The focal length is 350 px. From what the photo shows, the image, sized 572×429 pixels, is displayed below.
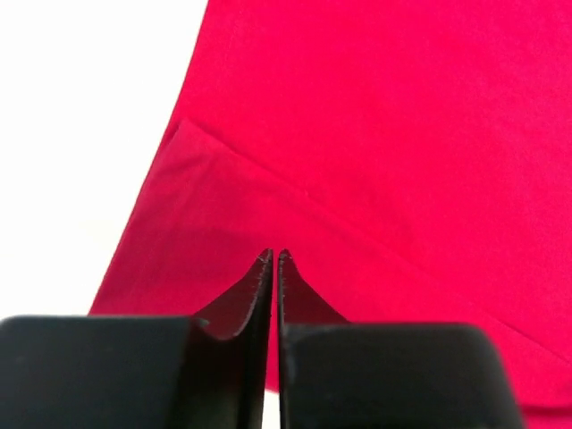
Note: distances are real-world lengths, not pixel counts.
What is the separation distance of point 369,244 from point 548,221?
0.127 m

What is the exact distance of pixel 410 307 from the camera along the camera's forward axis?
218 mm

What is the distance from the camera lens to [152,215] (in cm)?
17.8

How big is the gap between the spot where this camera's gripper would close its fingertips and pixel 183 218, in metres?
0.063

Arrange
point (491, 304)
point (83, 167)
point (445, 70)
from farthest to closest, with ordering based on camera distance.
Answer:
point (491, 304) > point (445, 70) > point (83, 167)

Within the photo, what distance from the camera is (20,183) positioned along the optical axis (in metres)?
0.166

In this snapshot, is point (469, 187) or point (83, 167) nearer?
point (83, 167)

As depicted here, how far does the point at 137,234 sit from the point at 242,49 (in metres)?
0.108

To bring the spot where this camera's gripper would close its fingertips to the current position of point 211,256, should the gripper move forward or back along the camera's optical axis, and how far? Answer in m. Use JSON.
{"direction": "forward", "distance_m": 0.039}

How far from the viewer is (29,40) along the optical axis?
15.7cm

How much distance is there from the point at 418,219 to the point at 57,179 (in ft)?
0.643

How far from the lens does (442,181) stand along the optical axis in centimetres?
20.8

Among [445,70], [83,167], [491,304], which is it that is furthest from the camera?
[491,304]

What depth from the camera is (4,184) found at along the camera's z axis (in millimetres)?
164

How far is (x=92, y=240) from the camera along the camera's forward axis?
17.6cm

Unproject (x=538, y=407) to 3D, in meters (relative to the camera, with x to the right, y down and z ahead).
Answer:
(0.180, 0.139, 0.252)

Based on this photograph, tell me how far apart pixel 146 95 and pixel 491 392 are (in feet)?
0.598

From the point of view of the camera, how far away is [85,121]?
16.6 centimetres

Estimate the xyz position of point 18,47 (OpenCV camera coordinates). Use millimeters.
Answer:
(-124, -77, 156)

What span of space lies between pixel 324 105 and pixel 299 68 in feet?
0.075

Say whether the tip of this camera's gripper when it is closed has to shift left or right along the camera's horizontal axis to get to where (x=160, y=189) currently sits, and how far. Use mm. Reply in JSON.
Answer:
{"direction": "left", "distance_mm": 58}

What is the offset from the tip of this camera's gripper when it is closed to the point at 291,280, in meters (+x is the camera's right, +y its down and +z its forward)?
(0.008, -0.005, -0.039)

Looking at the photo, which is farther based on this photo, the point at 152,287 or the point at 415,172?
the point at 415,172

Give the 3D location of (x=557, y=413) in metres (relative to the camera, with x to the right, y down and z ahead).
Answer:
(0.197, 0.146, 0.257)

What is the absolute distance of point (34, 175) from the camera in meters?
0.166

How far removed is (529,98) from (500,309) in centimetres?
13.6

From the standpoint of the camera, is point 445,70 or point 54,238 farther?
point 445,70
